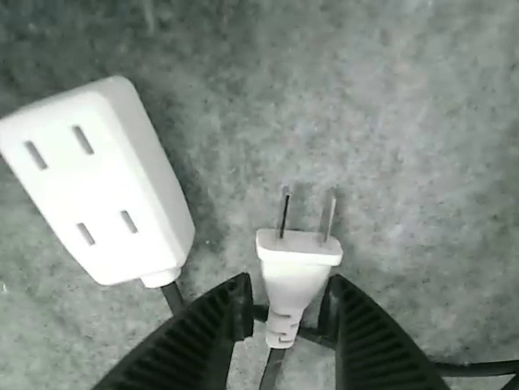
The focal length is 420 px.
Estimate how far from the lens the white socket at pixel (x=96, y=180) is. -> Approximately 10 cm.
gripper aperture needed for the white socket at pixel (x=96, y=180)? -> About 3 cm.
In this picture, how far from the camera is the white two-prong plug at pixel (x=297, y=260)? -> Around 12 cm.
